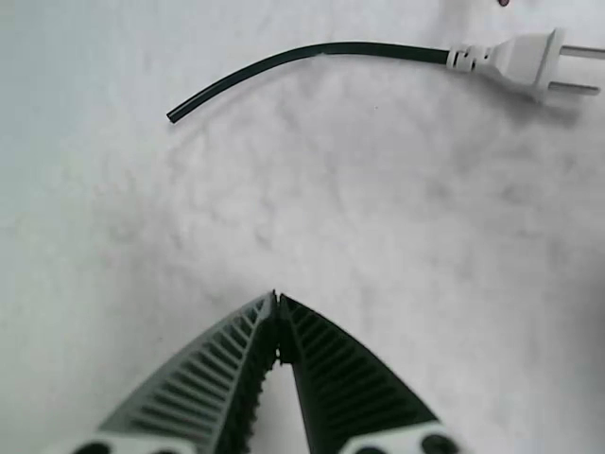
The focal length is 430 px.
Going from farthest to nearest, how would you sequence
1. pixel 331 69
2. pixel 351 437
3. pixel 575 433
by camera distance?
pixel 331 69
pixel 575 433
pixel 351 437

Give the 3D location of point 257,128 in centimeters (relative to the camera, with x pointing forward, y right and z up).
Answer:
(16.3, -1.4, 3.6)

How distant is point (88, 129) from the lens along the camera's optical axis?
184mm

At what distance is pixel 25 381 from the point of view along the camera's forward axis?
172 millimetres

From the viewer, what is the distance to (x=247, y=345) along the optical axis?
0.341 feet

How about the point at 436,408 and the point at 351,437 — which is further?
the point at 436,408

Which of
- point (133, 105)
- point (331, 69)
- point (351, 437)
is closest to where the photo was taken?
point (351, 437)

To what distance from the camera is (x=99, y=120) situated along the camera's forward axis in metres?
0.183

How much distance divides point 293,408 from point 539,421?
2.91 inches

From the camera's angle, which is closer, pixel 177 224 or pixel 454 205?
pixel 454 205

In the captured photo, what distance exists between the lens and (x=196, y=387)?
0.091 m

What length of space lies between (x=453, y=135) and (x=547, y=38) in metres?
0.041

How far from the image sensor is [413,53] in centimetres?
15.1

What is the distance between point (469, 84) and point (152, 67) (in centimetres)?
12.4

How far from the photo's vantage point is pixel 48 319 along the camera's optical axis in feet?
0.573

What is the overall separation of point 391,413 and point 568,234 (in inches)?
3.42

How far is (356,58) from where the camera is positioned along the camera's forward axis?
0.157m

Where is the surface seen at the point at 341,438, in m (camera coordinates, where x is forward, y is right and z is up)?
(0.082, 0.009, -0.041)

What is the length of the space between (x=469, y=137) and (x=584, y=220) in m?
0.043

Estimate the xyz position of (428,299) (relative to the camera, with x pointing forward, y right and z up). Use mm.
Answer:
(139, 43, -25)

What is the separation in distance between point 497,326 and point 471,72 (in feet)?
0.275

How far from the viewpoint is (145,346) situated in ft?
0.529
